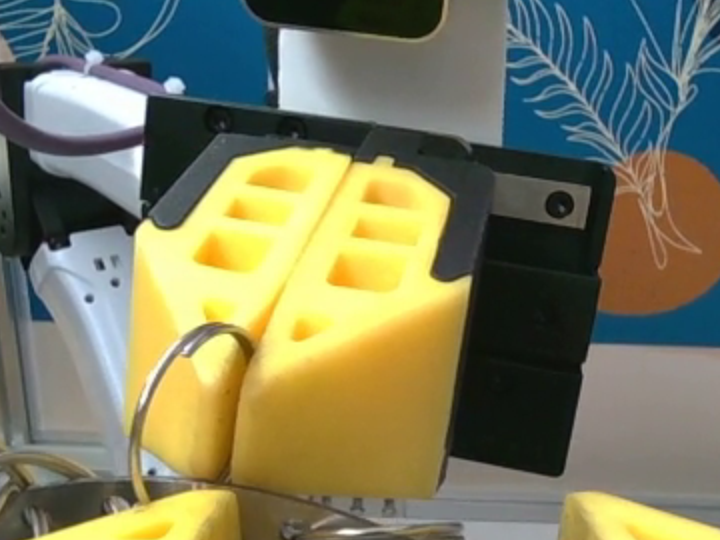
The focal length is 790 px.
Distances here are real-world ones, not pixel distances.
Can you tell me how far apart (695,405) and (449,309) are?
29.57 inches

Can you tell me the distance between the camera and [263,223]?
4.95 inches

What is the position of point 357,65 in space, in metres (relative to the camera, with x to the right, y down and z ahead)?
(-0.001, -0.045, 0.172)

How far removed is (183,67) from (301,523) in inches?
25.00

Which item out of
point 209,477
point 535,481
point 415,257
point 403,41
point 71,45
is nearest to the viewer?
point 209,477

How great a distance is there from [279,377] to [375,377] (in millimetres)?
14

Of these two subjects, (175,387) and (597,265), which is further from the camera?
(597,265)

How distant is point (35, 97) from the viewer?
0.427 metres

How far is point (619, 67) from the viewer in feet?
2.161

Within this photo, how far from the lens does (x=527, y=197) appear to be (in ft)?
0.541

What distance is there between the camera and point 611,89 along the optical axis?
66.6cm

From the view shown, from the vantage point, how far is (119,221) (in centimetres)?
49.8

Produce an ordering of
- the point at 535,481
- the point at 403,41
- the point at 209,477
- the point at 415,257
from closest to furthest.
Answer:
1. the point at 209,477
2. the point at 415,257
3. the point at 403,41
4. the point at 535,481

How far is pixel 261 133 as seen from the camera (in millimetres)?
164

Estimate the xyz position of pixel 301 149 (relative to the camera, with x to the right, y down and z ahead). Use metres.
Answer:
(-0.011, -0.022, 0.141)

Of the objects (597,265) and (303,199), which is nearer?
(303,199)

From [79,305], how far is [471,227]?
38.7 centimetres

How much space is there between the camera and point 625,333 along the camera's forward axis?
0.747 metres

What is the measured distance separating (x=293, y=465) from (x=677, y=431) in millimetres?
775

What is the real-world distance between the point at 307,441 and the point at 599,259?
93 millimetres

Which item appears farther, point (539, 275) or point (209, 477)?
point (539, 275)

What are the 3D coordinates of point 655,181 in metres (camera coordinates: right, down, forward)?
(0.264, -0.080, 0.692)

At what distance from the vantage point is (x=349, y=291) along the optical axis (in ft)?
0.351
